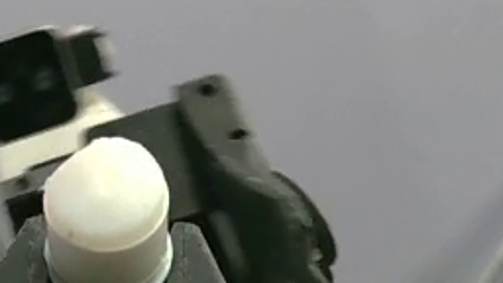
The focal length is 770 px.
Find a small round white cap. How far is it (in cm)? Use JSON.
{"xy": [105, 199], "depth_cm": 10.6}
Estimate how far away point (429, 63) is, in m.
0.76
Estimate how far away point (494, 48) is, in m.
0.77
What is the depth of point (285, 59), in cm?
73.9
